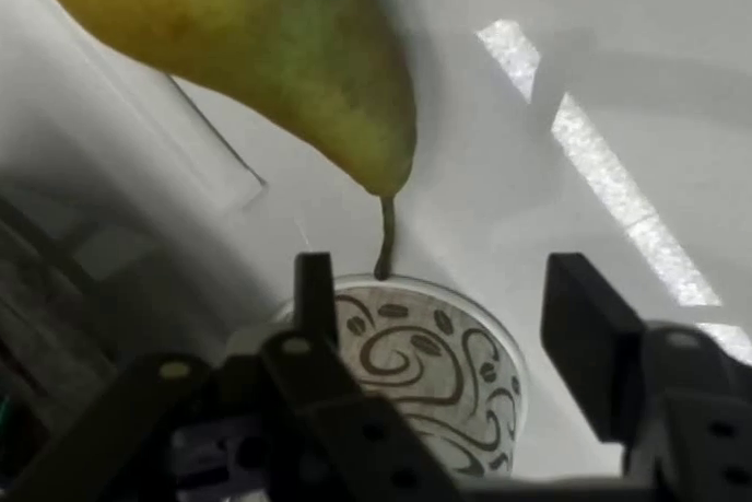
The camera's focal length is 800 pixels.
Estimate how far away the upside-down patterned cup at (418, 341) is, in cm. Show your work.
True span ≈ 6.6 cm
Edge pixels: (352, 275), (518, 440)
Span in pixels = √((518 - 352)² + (440 - 275)²) = 234 px
Distance = focal length × true span / span in pixels = 800 × 6.6 / 234 = 22.6 cm
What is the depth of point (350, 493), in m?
0.086
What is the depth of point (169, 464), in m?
0.110
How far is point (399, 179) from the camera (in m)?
0.202
